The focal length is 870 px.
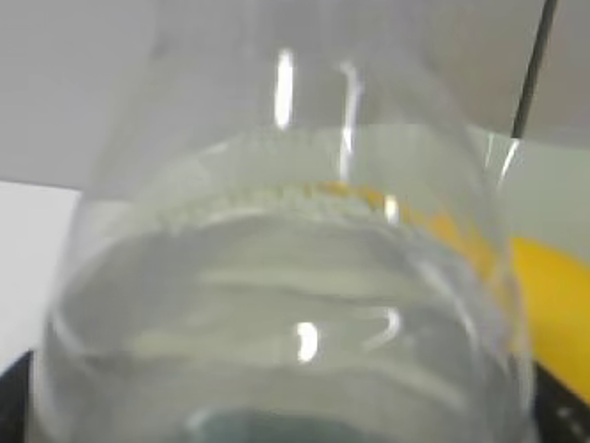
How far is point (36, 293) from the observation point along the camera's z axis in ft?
1.010

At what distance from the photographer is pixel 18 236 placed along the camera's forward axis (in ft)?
1.101

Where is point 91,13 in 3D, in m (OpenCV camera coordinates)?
(-0.083, -0.085, 0.349)

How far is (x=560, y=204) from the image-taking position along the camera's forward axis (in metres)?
0.322

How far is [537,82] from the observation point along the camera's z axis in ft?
1.129

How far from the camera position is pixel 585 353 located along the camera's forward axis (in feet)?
0.807

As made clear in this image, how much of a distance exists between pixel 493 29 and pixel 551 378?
25.1 cm

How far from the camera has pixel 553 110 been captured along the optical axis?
34.9cm

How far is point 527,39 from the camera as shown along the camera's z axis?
1.105 feet

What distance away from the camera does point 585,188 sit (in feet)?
1.051

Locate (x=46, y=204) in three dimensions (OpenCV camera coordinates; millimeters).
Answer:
(-103, -7, 357)
